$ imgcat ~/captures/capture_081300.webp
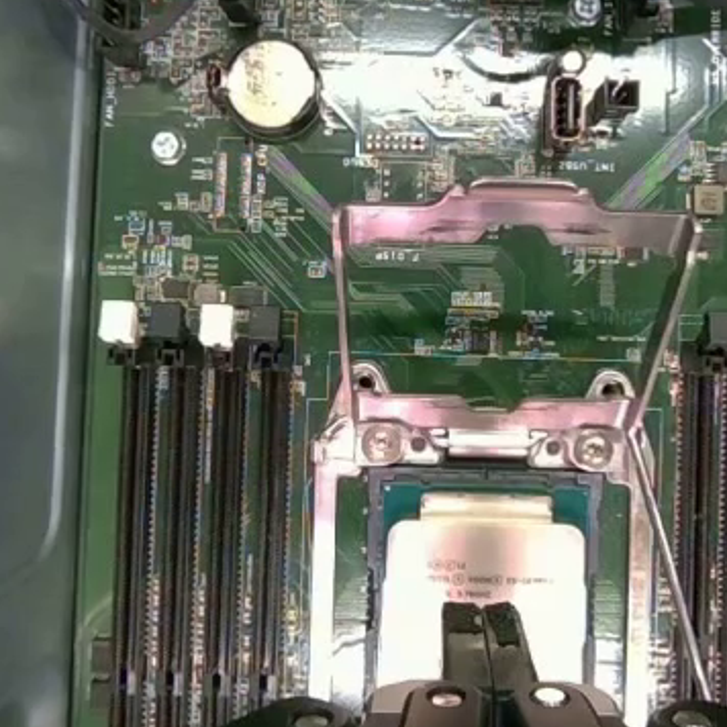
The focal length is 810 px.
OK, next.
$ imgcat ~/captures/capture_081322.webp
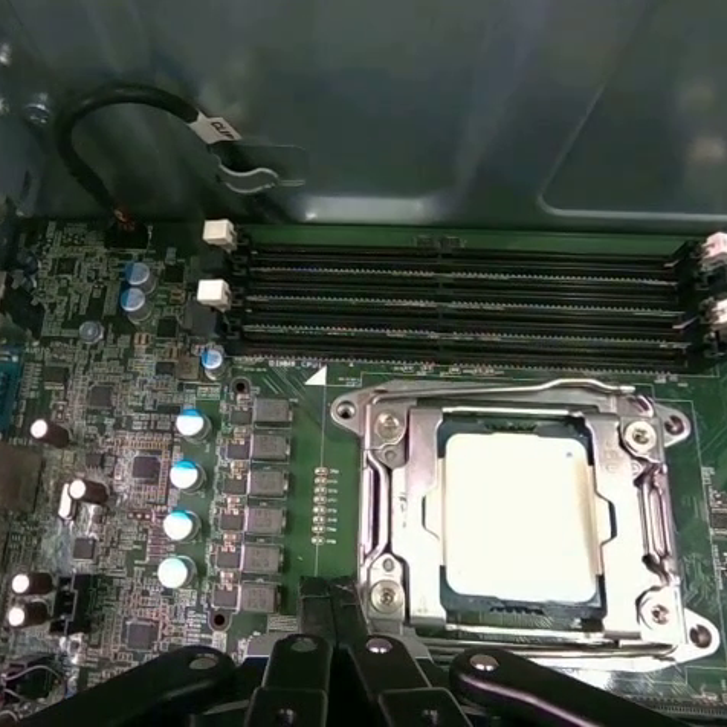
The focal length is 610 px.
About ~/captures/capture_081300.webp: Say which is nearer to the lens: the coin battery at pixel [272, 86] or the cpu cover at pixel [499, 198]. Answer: The cpu cover.
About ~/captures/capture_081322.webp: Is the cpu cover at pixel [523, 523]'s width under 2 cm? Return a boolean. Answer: False
